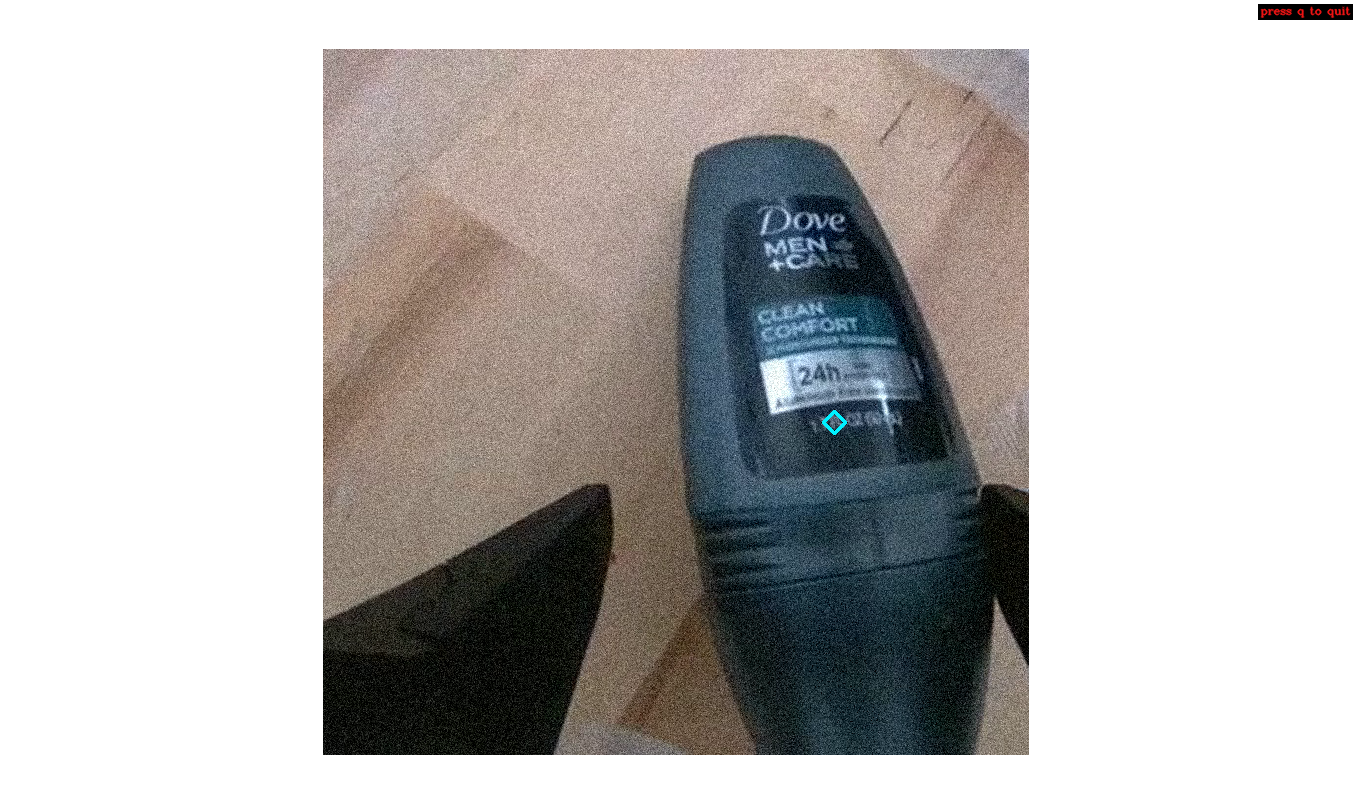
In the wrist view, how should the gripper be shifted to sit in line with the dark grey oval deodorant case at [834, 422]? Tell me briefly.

About 0.3 centimeters to the right and 2.2 centimeters up.

